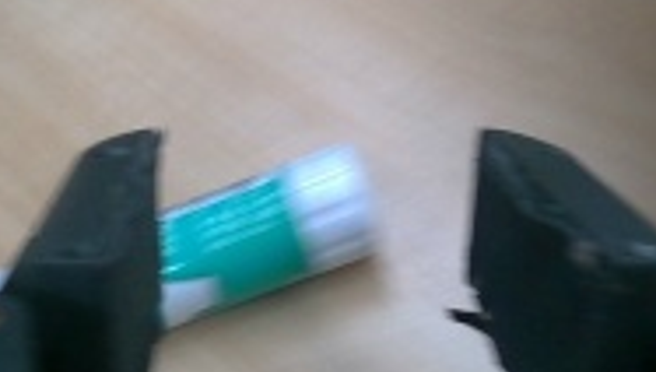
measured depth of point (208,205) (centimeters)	16.2
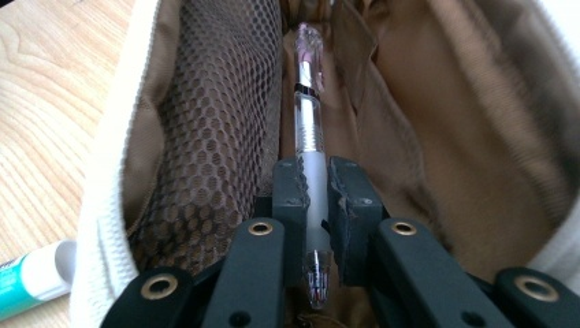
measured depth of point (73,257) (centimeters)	14.7
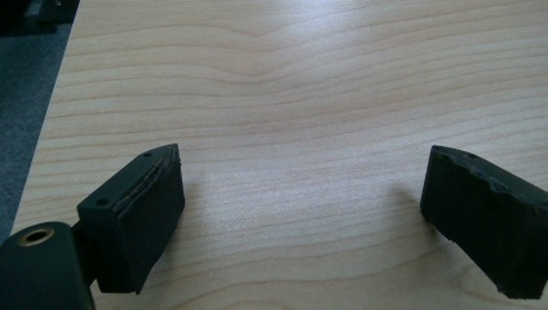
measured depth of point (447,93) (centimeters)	12.0
